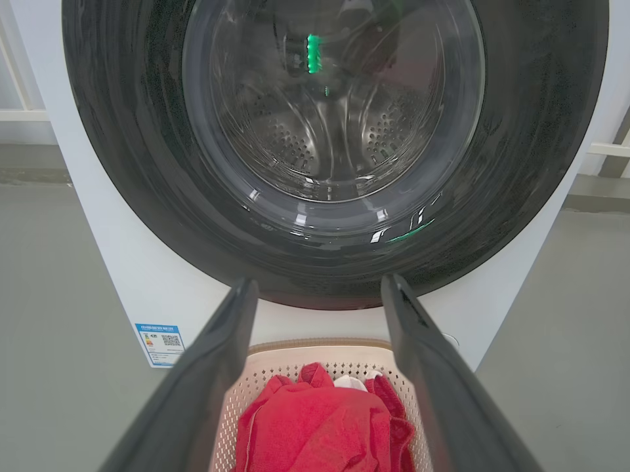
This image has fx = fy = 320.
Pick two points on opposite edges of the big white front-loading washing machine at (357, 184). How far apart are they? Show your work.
Real size ≈ 55.0 cm
Endpoints: (73, 184), (570, 184)
Size in the image = 570 − 73 = 497 px
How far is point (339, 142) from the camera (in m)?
0.344
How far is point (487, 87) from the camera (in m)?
0.283
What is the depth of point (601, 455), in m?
0.448
